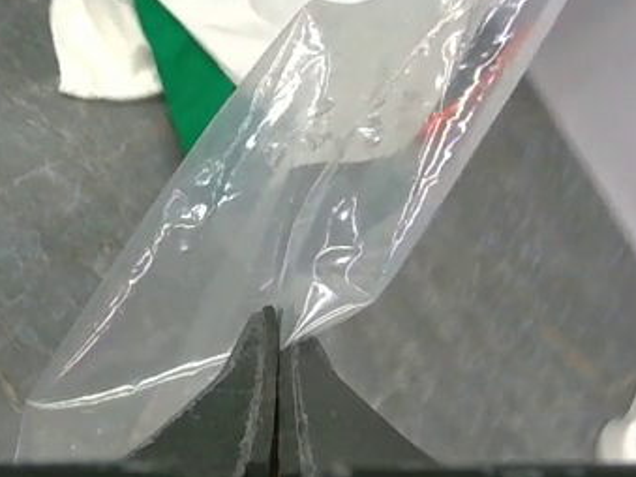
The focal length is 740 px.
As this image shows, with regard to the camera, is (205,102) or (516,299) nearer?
(205,102)

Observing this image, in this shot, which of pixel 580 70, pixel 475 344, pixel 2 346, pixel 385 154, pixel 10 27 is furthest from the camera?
pixel 580 70

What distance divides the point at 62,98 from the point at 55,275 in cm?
11.4

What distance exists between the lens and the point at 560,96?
27.57 inches

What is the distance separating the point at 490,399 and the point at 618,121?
298mm

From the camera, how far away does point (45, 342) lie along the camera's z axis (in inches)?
15.49

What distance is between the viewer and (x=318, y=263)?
14.2 centimetres

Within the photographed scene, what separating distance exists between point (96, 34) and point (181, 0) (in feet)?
0.193

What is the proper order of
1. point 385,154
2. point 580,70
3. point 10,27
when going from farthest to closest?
point 580,70 → point 10,27 → point 385,154

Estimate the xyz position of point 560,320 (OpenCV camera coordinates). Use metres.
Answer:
(0.197, 0.067, 0.607)

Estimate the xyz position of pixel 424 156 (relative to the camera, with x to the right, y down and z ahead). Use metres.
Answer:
(0.021, -0.016, 0.145)

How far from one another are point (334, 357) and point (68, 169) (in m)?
0.206

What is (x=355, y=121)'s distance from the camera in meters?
0.144

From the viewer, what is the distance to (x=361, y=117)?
144 mm

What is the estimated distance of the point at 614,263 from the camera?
0.669m

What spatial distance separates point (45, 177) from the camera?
42.5 cm

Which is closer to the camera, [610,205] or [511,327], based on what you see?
[511,327]

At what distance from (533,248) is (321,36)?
50.8 centimetres

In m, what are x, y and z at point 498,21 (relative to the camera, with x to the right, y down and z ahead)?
(0.036, -0.043, 0.147)

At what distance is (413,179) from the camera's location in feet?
0.473

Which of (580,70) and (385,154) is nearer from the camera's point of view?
(385,154)

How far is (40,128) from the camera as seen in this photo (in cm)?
43.2

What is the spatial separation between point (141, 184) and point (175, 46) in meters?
0.089
